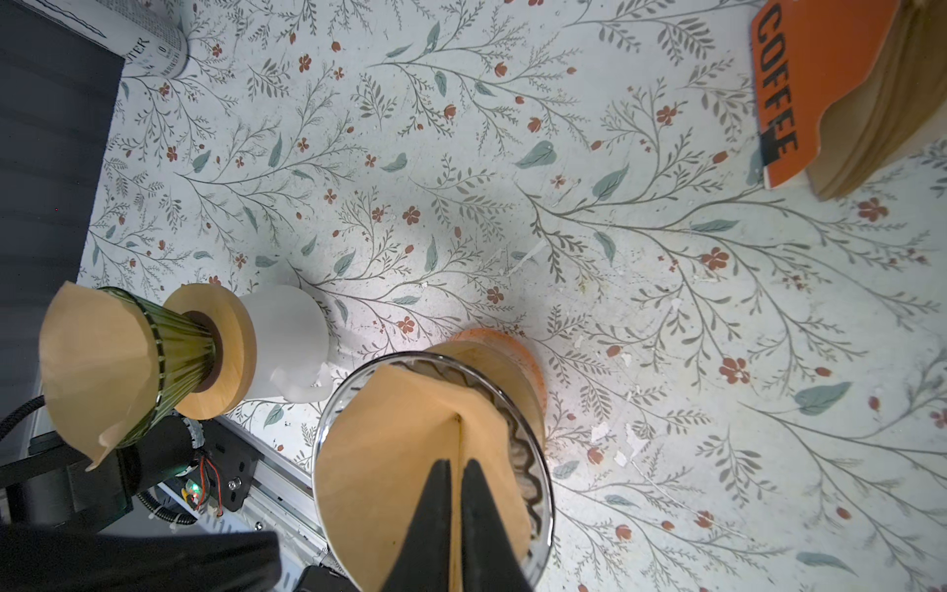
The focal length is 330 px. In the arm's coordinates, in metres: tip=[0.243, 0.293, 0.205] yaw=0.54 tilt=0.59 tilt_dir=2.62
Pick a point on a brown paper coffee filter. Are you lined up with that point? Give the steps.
Brown paper coffee filter: pixel (96, 342)
Spot straight below the gripper: (523, 363)
Error right in the picture ≈ -0.230 m
Error up in the picture ≈ 0.025 m
Picture right, in the arm's axes = (cos(yaw), sin(yaw)) = (cos(0.54), sin(0.54)) = (0.858, 0.514)
Picture up, in the arm's axes = (-sin(yaw), cos(yaw)) = (-0.514, 0.858)
Move = error right × picture right + error up × picture up = -0.230 × (0.858, 0.514) + 0.025 × (-0.514, 0.858) = (-0.210, -0.097) m
Target = tip + move = (0.243, 0.293) + (-0.210, -0.097) = (0.033, 0.196) m
Length of the move = √((-0.210)² + (-0.097)²) = 0.231 m
Lined up (within 0.02 m)? 0.231 ≥ 0.02, so no
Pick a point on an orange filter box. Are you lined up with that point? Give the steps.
Orange filter box: pixel (817, 40)
Spot straight below the gripper: (523, 363)
Error right in the picture ≈ 0.164 m
Error up in the picture ≈ 0.179 m
Picture right, in the arm's axes = (cos(yaw), sin(yaw)) = (cos(0.54), sin(0.54)) = (0.858, 0.514)
Picture up, in the arm's axes = (-sin(yaw), cos(yaw)) = (-0.514, 0.858)
Move = error right × picture right + error up × picture up = 0.164 × (0.858, 0.514) + 0.179 × (-0.514, 0.858) = (0.049, 0.238) m
Target = tip + move = (0.243, 0.293) + (0.049, 0.238) = (0.292, 0.531) m
Length of the move = √(0.049² + 0.238²) = 0.243 m
Lined up (within 0.02 m)? 0.243 ≥ 0.02, so no
